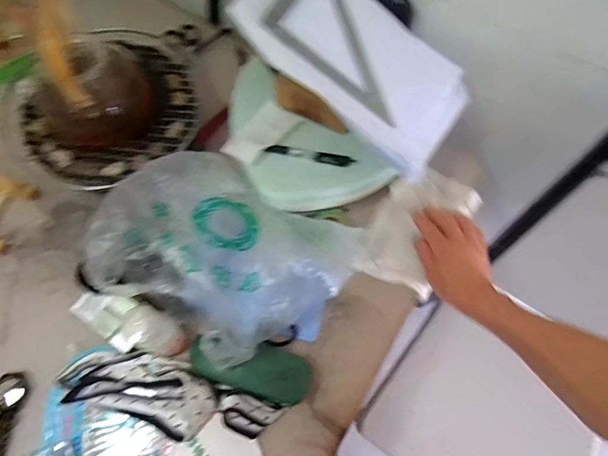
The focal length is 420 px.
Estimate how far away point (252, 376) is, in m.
0.526
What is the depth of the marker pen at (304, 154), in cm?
58.4
